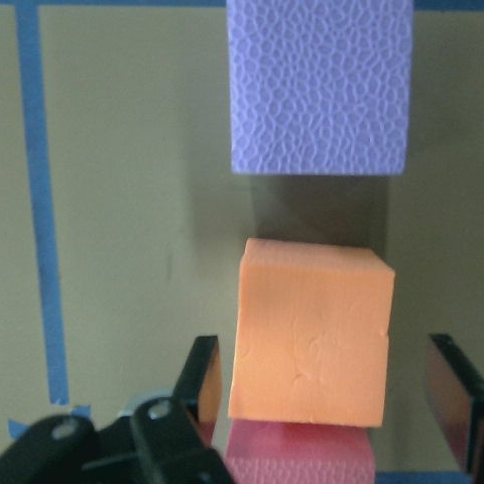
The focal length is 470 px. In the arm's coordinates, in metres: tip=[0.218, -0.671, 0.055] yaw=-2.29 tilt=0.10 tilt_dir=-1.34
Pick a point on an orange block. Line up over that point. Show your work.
Orange block: pixel (311, 334)
Where the gripper would land: (316, 331)
Gap right in the image ≈ -0.002 m
Gap up in the image ≈ -0.001 m
Image right, in the arm's axes = (cos(yaw), sin(yaw)) = (cos(-2.29), sin(-2.29)) = (-0.659, -0.752)
Image up, in the arm's axes = (-sin(yaw), cos(yaw)) = (0.752, -0.659)
Move = gap right × image right + gap up × image up = -0.002 × (-0.659, -0.752) + (-0.001) × (0.752, -0.659) = (0.001, 0.002) m
Goal = tip + move = (0.218, -0.671) + (0.001, 0.002) = (0.219, -0.669) m
Distance to move = √(0.001² + 0.002²) = 0.002 m
Lined up already (within 0.02 m)? 0.002 < 0.02, so yes
